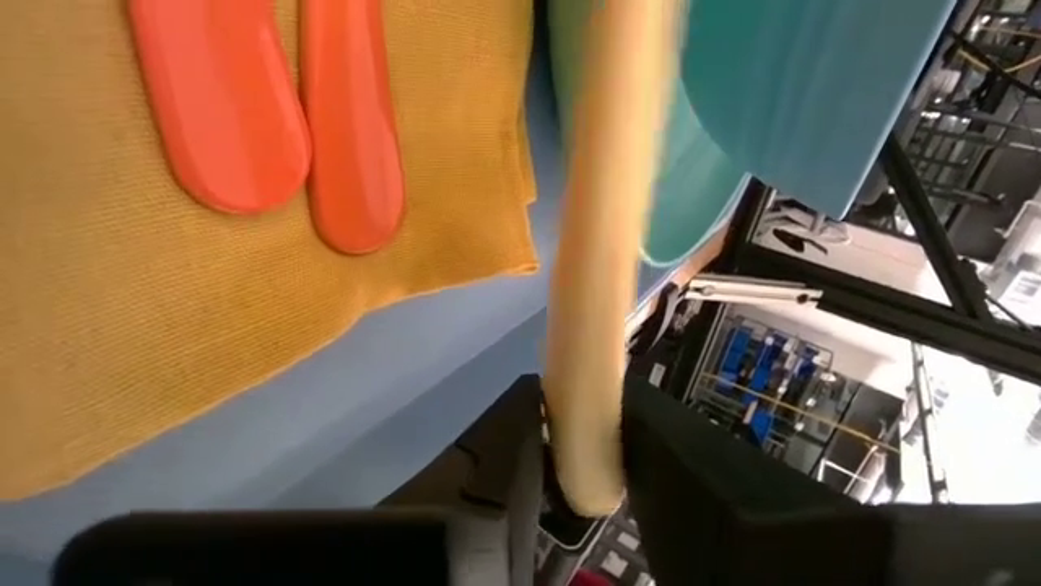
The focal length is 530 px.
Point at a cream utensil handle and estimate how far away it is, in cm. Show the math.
Pixel: (623, 95)
Opposite edges: (559, 249), (638, 259)
Span in pixels = √((638 − 559)² + (259 − 249)²) = 80 px
Real span ≈ 1.4 cm
Distance = focal length × real span ÷ span in pixels = 530 × 1.4 ÷ 80 = 9.3 cm
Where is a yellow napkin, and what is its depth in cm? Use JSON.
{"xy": [171, 298], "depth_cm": 7.5}
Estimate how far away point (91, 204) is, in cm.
6.3
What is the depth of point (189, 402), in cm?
8.2
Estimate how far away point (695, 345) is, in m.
0.61
